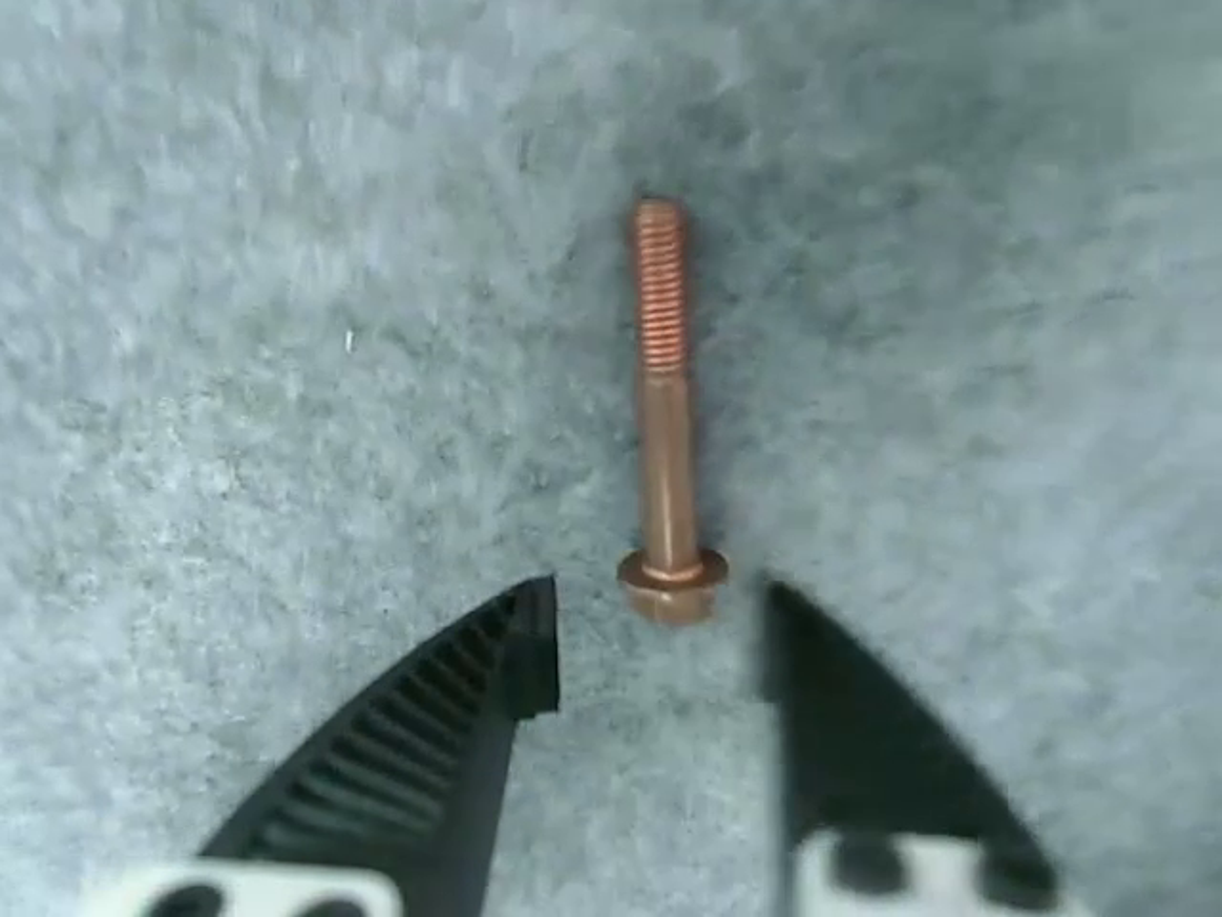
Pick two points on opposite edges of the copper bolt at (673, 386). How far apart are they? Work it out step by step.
Physical span ≈ 7.4 cm
Edge pixels: (673, 203), (673, 623)
Span in the image = 623 - 203 = 420 px
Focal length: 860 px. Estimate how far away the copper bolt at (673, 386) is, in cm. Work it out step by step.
Depth = focal length × physical span / span in the image = 860 × 7.4 / 420 = 15.2 cm
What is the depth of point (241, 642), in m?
0.175
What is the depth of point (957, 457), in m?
0.164
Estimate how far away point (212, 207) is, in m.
0.142
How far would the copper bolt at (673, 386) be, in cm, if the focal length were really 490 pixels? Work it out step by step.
Depth = focal length × physical span / span in the image = 490 × 7.4 / 420 = 8.6 cm
